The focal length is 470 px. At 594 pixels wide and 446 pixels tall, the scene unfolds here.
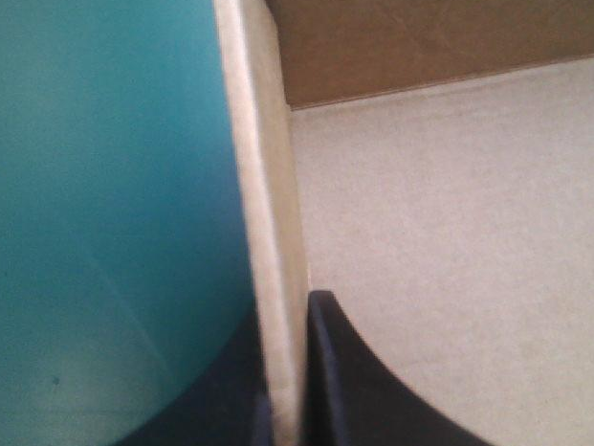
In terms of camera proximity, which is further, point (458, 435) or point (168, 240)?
point (168, 240)

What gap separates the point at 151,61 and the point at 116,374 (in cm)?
11.6

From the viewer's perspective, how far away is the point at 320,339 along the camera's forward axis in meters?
0.092

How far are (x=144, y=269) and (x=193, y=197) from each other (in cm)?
3.1

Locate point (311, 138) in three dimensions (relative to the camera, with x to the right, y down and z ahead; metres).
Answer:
(0.006, -0.033, 0.182)

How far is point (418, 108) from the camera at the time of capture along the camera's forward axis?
0.184m

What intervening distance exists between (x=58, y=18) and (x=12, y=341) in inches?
4.83

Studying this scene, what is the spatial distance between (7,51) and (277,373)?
6.89 inches

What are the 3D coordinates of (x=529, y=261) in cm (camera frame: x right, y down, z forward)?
(8.8, 1.5, 18.2)

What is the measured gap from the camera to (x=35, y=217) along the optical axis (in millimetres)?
176

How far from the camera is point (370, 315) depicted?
17.8 cm

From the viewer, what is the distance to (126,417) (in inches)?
6.59

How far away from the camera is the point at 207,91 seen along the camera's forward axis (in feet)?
0.583

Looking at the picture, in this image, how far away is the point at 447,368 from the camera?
0.589 feet

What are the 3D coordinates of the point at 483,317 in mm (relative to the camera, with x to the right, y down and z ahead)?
(70, 35, 181)

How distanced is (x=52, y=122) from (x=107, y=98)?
2.3 cm

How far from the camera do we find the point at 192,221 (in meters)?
0.173

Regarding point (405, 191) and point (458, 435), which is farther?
point (405, 191)

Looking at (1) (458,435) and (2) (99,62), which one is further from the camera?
(2) (99,62)

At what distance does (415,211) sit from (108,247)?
11.6 cm

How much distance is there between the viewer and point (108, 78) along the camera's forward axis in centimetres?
18.0
